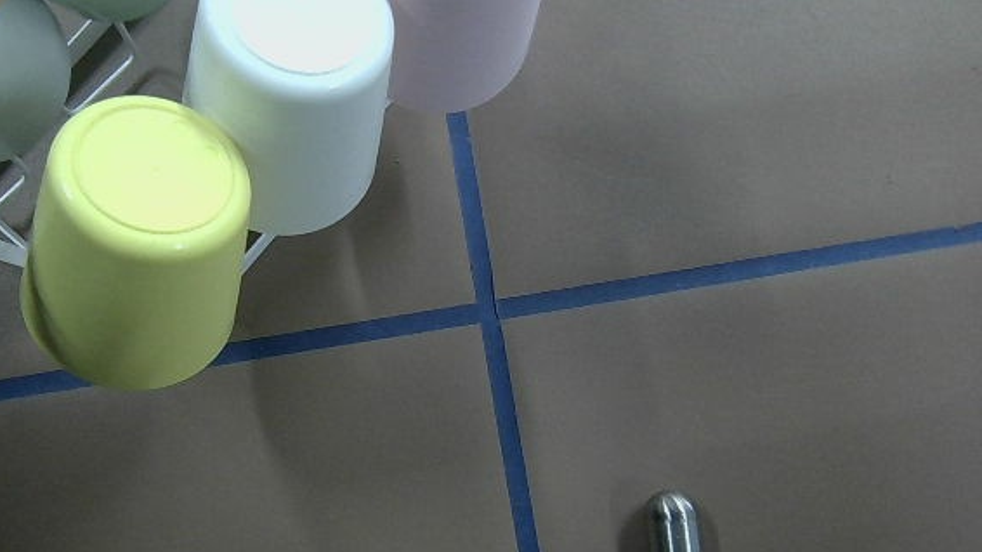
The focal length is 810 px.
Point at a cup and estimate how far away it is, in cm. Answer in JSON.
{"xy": [132, 276], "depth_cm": 23.3}
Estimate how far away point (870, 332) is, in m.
0.390
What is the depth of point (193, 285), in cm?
24.5
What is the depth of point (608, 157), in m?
0.389
